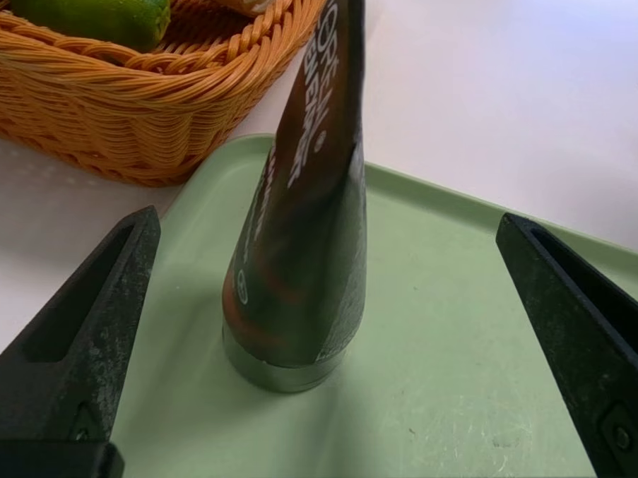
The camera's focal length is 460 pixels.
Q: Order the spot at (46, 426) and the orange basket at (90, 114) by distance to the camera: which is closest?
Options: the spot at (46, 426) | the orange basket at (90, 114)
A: the spot at (46, 426)
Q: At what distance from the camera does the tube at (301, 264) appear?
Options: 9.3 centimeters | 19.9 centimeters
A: 9.3 centimeters
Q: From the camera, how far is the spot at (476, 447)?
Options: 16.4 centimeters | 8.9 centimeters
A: 16.4 centimeters
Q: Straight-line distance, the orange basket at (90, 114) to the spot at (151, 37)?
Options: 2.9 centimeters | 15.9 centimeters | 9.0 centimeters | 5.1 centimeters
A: 9.0 centimeters
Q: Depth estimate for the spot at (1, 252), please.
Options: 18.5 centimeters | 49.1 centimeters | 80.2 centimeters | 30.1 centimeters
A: 18.5 centimeters
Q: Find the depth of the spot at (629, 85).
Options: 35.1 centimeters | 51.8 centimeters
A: 35.1 centimeters
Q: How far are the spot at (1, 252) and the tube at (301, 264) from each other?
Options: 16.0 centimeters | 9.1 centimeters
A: 16.0 centimeters
